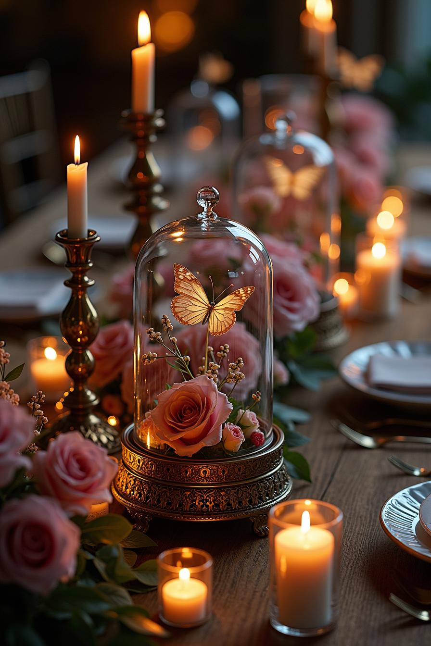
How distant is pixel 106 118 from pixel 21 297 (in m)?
5.21

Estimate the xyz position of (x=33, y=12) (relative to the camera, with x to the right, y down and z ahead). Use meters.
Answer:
(-1.51, -2.58, 6.74)

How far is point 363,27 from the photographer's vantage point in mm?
5176

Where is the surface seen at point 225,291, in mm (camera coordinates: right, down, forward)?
(13, -41, 1053)

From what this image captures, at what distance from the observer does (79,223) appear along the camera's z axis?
103cm

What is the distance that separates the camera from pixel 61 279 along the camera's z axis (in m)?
1.92

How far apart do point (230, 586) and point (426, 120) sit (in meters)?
4.61

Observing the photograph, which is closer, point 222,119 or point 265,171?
point 265,171

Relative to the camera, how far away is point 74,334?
110 cm

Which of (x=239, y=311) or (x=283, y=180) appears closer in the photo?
(x=239, y=311)

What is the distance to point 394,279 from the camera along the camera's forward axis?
1874 millimetres

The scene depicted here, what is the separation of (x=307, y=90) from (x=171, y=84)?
139 inches

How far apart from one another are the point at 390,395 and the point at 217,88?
493cm

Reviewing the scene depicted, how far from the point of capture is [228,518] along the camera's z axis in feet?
3.11

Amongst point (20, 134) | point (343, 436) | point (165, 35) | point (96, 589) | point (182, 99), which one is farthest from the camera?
point (165, 35)

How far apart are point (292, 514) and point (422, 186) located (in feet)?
7.44

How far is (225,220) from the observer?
1.07 metres

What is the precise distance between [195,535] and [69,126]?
20.6 feet

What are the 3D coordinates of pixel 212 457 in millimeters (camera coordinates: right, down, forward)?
(-3, 160, 970)

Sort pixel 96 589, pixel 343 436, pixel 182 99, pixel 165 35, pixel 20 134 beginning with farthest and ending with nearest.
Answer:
1. pixel 165 35
2. pixel 20 134
3. pixel 182 99
4. pixel 343 436
5. pixel 96 589

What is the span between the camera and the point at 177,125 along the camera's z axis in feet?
10.0

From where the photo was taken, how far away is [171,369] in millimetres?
1068

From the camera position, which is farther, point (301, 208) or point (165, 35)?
point (165, 35)
